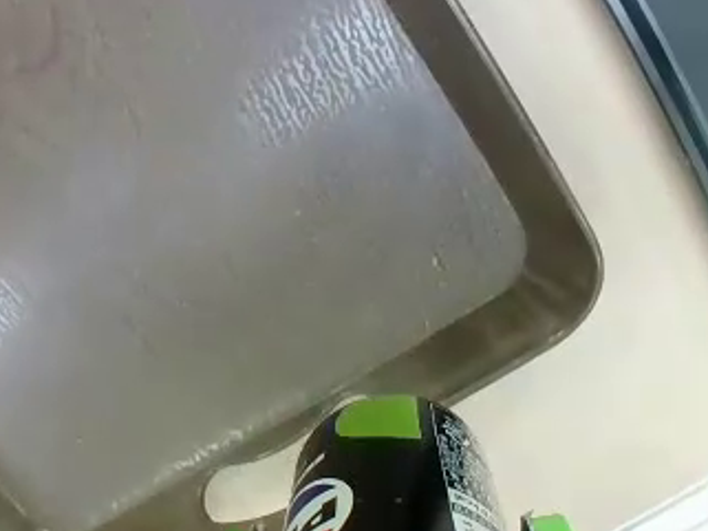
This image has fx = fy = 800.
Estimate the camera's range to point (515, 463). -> Approximately 322 mm
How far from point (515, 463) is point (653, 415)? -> Approximately 62 mm
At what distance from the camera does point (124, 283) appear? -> Approximately 298 mm
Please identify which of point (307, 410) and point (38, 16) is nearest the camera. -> Point (38, 16)
